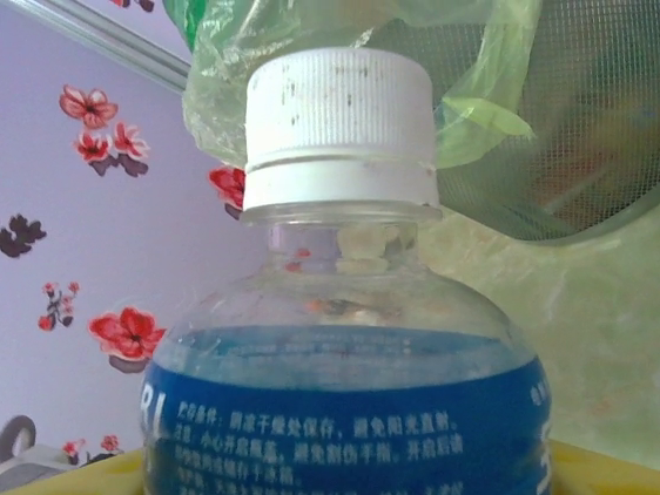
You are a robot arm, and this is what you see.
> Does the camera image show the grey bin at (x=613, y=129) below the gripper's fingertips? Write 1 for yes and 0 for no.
0
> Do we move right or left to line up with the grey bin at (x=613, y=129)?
right
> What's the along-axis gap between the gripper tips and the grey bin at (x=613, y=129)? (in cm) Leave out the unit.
19.6
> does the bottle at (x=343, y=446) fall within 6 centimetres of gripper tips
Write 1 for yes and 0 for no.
1
